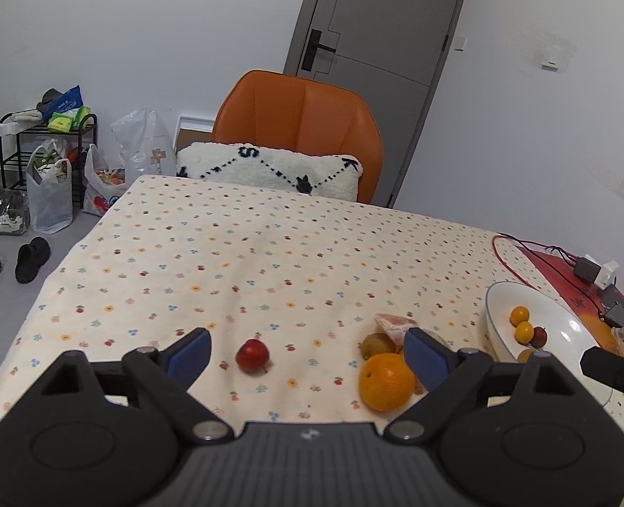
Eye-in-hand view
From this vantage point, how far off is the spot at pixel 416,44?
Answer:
157.5 centimeters
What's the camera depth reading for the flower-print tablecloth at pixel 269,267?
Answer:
34.2 centimeters
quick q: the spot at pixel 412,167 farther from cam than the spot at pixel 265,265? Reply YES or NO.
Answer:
YES
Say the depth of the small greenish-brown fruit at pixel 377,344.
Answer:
25.6 centimeters
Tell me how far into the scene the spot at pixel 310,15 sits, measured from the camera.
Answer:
141.9 centimeters
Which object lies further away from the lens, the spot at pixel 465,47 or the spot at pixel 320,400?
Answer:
The spot at pixel 465,47
